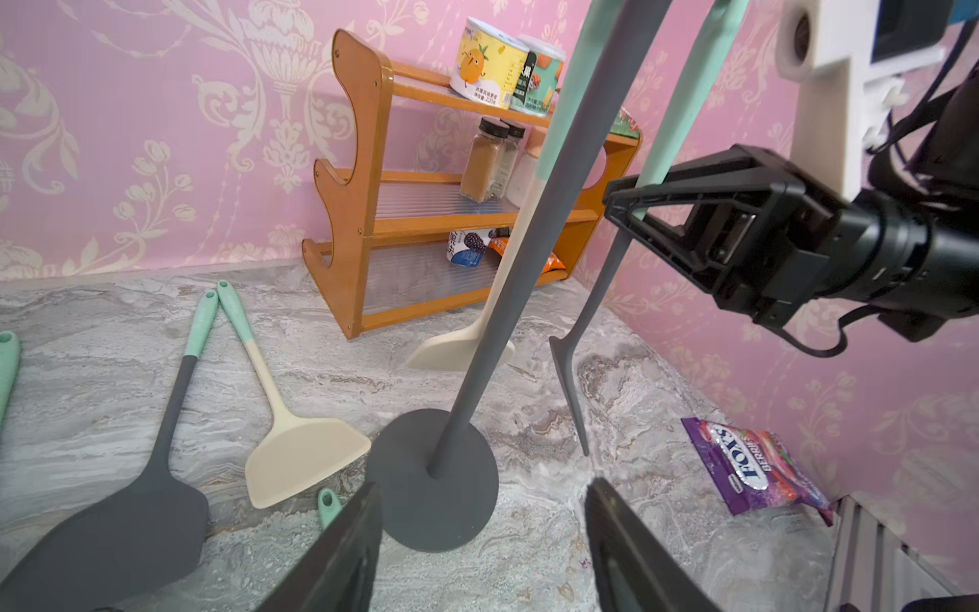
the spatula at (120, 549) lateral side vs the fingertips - Left
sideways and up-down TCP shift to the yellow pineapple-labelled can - Right by 0.6 cm / up by 13.8 cm
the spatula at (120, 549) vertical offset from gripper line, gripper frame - Down by 15.3 cm
